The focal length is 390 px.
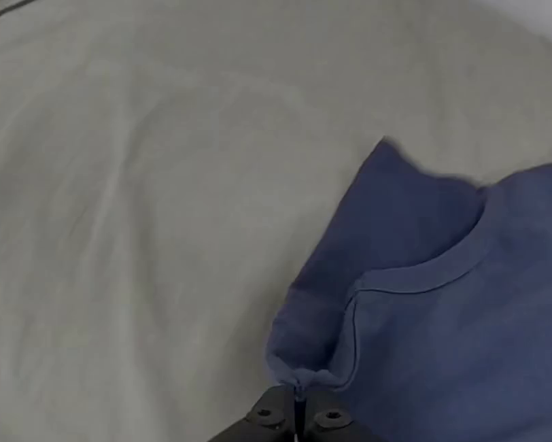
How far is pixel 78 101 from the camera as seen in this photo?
287 millimetres

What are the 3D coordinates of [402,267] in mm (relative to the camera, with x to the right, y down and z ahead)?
(80, 30, 237)

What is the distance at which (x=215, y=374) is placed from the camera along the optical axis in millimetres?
186

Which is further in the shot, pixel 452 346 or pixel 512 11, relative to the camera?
pixel 512 11

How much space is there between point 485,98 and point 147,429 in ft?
1.518

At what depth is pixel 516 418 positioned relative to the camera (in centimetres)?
19.6

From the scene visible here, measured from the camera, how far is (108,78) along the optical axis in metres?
0.310

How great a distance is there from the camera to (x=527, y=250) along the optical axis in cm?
26.8

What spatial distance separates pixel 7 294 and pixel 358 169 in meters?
0.253

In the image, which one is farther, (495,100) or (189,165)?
(495,100)

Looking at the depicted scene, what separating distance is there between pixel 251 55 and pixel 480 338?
1.051 feet

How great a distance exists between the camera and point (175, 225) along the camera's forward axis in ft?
0.770

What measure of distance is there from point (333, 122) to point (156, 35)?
0.689 ft

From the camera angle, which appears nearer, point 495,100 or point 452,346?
point 452,346

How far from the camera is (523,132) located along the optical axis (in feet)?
1.230

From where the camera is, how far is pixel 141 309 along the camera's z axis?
7.86 inches

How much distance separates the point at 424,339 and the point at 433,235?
77 millimetres

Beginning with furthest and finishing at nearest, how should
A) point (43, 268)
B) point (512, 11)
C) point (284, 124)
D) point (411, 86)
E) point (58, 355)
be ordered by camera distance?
1. point (512, 11)
2. point (411, 86)
3. point (284, 124)
4. point (43, 268)
5. point (58, 355)

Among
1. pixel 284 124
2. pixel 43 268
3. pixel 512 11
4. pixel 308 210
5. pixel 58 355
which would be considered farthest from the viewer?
pixel 512 11

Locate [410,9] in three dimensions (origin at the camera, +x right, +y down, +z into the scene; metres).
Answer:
(0.217, -0.350, 0.549)

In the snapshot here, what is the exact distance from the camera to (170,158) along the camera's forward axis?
0.266 m

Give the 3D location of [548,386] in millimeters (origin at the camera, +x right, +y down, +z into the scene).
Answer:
(187, 117, 209)

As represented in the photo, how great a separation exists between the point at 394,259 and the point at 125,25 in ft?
1.190
